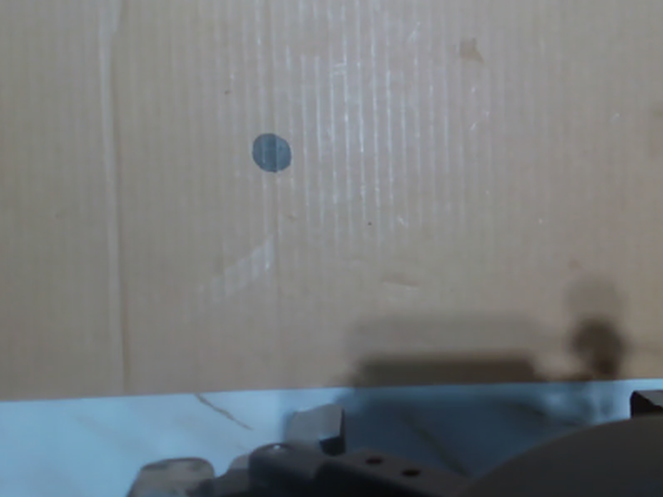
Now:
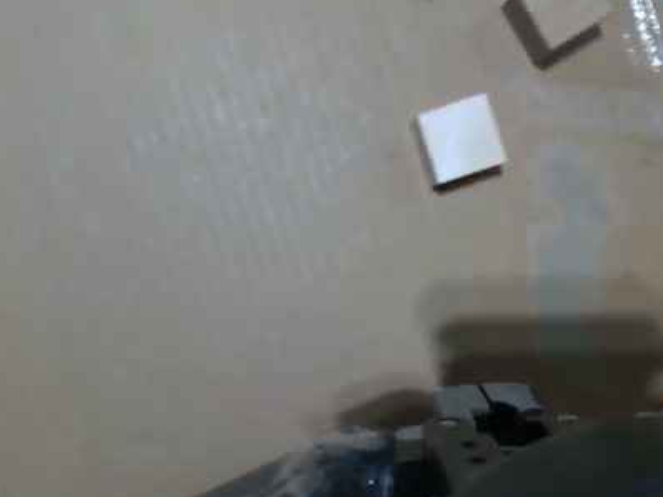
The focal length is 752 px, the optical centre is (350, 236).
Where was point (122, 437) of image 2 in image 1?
[382, 273]
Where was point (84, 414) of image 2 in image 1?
[357, 247]
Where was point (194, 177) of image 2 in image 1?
[496, 88]
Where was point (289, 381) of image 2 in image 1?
[523, 267]
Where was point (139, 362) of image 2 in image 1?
[411, 219]
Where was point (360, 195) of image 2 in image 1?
[622, 139]
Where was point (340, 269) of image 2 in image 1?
[589, 192]
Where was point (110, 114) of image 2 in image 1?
[446, 20]
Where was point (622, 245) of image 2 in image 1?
out of view
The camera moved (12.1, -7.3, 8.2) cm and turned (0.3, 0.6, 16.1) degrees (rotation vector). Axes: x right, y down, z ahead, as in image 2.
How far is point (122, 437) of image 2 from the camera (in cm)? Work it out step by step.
Match in image 1: (382, 273)
Lens distortion: small
Without the rotation = (382, 273) rotated by (-0.3, -0.6, -16.1) degrees = (384, 268)
Disparity in x = 384 - 122 = 262 px
Pixels from centre = 384 - 350 = 34 px
Depth = (focal length · move right - pixels from centre · move ahead) / disparity = (752 · 12.1 - 34 · 8.2) / 262 = (9099.2 - 278.8) / 262 = 8820.4 / 262 = 33.7 cm
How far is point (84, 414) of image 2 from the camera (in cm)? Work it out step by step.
Match in image 1: (357, 247)
Lens distortion: small
Without the rotation = (357, 247) rotated by (-0.3, -0.6, -16.1) degrees = (353, 250)
Disparity in x = 353 - 84 = 269 px
Pixels from centre = 353 - 350 = 3 px
Depth = (focal length · move right - pixels from centre · move ahead) / disparity = (752 · 12.1 - 3 · 8.2) / 269 = (9099.2 - 24.6) / 269 = 9074.6 / 269 = 33.7 cm
